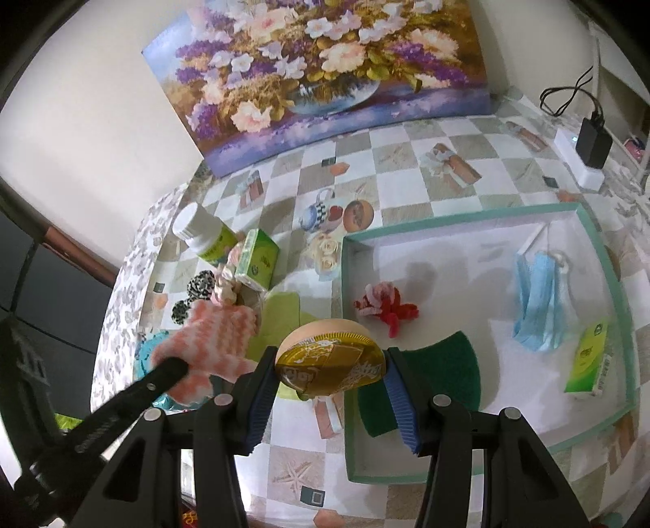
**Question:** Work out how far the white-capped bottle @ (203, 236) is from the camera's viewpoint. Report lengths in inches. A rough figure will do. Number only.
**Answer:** 11

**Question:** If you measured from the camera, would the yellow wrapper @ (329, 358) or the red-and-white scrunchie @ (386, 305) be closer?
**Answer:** yellow wrapper

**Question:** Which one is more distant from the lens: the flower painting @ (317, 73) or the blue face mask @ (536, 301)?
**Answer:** flower painting

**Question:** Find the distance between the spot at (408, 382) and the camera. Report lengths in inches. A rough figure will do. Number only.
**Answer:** 3

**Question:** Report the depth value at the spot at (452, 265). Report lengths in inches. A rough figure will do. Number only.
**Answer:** 9

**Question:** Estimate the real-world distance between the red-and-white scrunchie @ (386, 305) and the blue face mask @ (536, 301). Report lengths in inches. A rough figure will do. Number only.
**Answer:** 5

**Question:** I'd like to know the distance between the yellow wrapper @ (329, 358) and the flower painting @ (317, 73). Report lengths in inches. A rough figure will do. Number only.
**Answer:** 17

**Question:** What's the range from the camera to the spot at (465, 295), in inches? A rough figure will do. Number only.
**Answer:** 8

